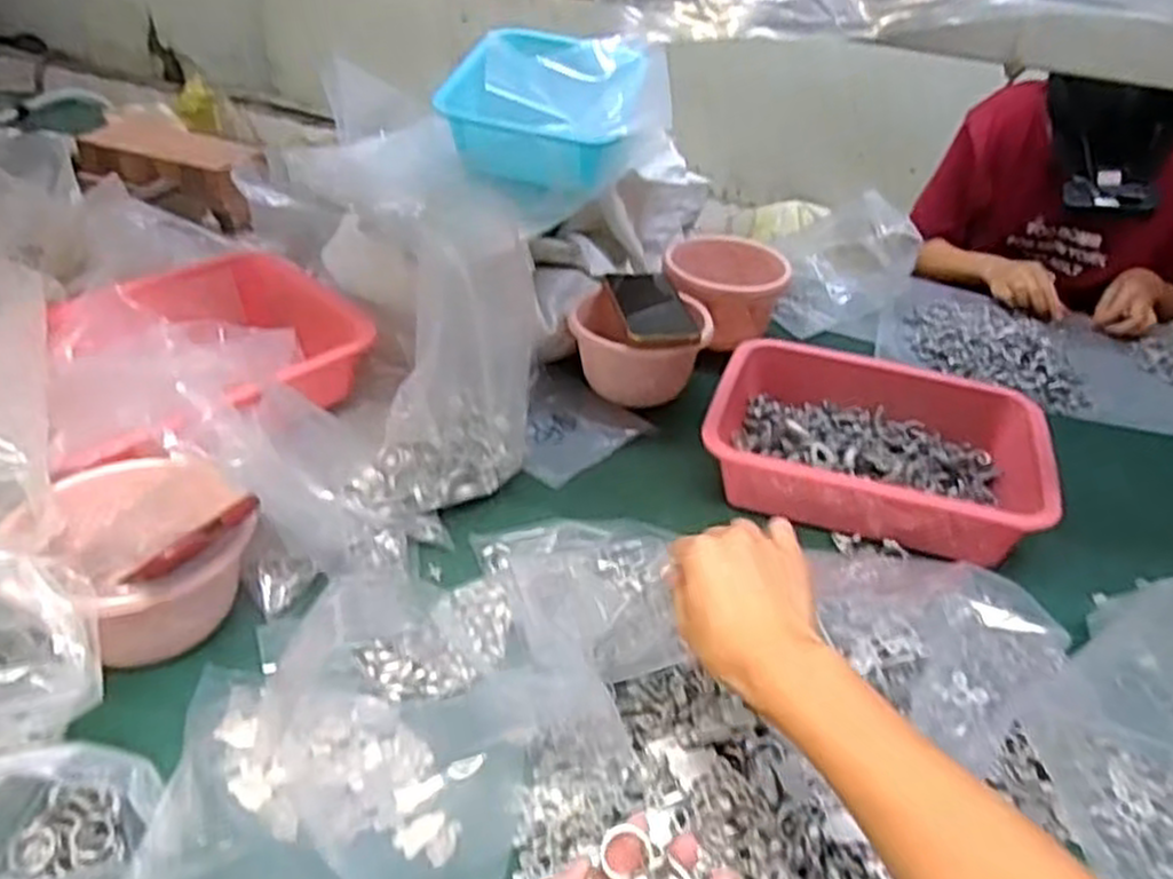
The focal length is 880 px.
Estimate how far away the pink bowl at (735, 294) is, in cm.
107.1
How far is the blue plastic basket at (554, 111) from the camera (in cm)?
99.1
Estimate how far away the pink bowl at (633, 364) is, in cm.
93.5
